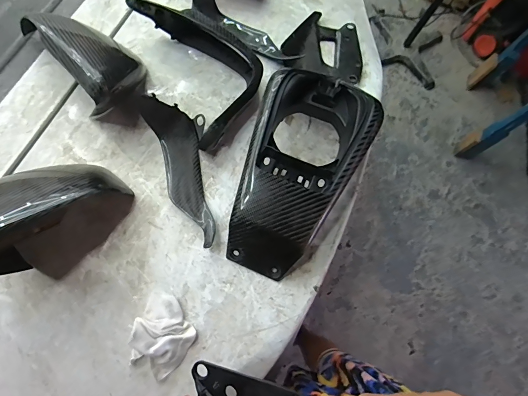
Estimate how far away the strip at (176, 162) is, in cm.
49.3
